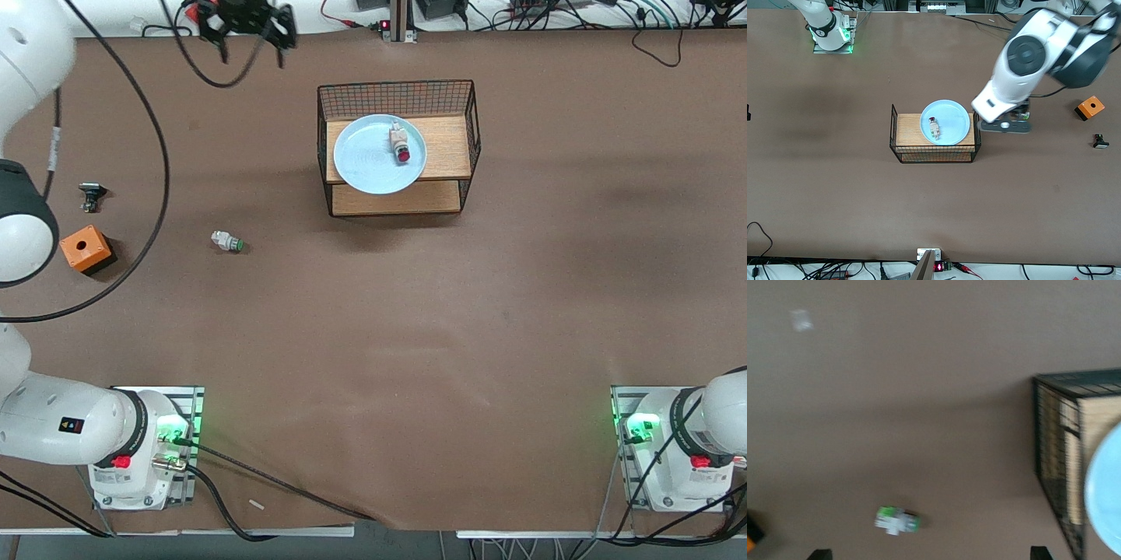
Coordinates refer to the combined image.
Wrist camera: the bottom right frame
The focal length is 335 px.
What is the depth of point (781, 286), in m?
0.493
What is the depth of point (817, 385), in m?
0.523
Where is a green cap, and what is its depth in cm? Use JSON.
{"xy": [898, 520], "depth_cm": 52.8}
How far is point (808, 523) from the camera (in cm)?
58.2
